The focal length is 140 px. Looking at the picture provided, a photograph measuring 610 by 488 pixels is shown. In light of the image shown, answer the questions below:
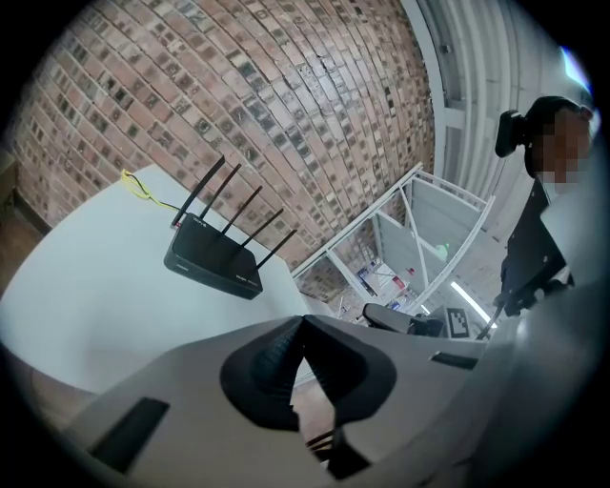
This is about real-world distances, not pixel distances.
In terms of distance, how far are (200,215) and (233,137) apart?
317mm

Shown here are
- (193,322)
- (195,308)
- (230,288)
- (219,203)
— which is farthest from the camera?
(219,203)

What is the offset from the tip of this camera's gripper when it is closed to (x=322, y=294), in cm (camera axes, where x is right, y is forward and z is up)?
(18.9, 139.6, -53.5)

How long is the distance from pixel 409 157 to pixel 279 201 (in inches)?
41.11

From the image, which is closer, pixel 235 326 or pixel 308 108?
pixel 235 326

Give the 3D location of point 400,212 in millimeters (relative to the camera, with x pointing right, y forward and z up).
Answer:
(946, 1242, 290)

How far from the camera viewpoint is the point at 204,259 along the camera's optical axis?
10.70 inches

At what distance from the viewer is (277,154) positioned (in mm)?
537

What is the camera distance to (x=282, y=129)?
0.48 m

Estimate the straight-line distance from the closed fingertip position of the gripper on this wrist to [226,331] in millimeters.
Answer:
254

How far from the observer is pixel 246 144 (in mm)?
461

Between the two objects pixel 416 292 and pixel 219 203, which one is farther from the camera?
pixel 416 292

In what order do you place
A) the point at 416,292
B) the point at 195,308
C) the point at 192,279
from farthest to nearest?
the point at 416,292
the point at 192,279
the point at 195,308

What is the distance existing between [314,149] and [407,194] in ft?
3.24

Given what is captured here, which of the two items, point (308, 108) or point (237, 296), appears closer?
point (237, 296)

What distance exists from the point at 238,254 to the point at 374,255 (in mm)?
1480

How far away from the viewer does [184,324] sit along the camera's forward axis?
0.595 feet

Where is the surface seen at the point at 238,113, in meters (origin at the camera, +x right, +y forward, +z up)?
(-0.234, 0.382, 0.455)

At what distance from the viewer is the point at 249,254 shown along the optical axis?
0.47 m

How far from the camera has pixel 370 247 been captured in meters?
1.35

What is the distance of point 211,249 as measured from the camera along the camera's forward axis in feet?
1.03

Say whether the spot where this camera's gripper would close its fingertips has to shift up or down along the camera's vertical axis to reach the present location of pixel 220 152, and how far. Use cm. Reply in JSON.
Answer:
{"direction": "up", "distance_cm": 38.6}

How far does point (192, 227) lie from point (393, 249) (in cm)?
132.5

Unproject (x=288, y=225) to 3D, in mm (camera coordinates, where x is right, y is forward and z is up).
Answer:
(-89, 774, 88)

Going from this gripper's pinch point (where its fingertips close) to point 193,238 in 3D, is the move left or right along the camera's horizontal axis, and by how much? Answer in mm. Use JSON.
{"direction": "left", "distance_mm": 263}

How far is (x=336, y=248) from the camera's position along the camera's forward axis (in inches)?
43.50

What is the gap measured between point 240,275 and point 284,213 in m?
0.44
